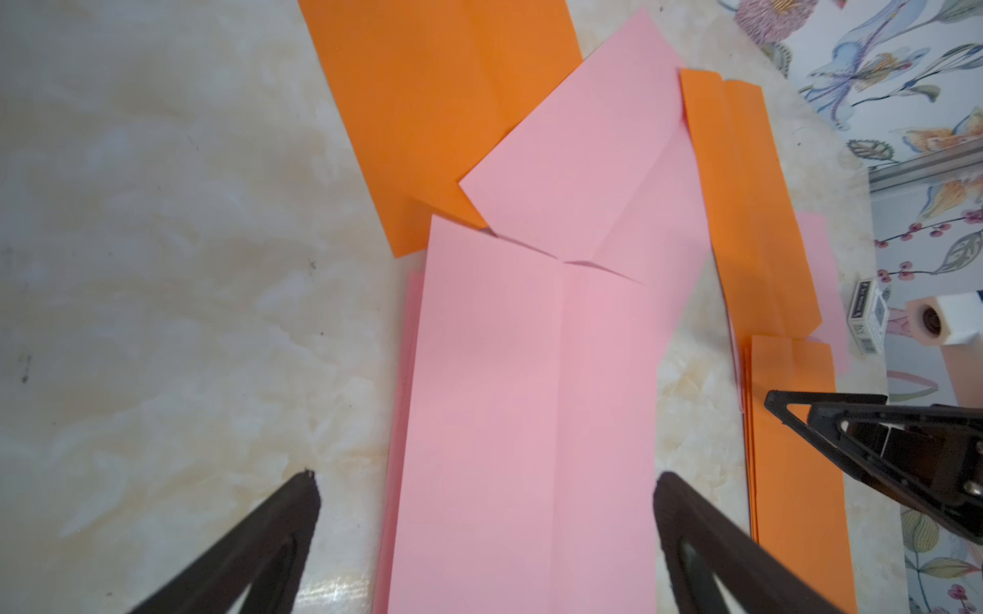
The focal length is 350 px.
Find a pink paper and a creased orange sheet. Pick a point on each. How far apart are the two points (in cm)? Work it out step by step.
Pink paper: at (831, 333), depth ≈ 46.0 cm
Creased orange sheet: at (804, 533), depth ≈ 36.4 cm
Offset across the image ≈ 22.7 cm
Depth offset = 46.0 − 36.4 = 9.6 cm
Total distance = √(offset across the image² + depth offset²) = √(22.7² + 9.6²) = 24.6 cm
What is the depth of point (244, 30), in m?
0.169
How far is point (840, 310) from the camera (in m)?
0.485
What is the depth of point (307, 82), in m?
0.179
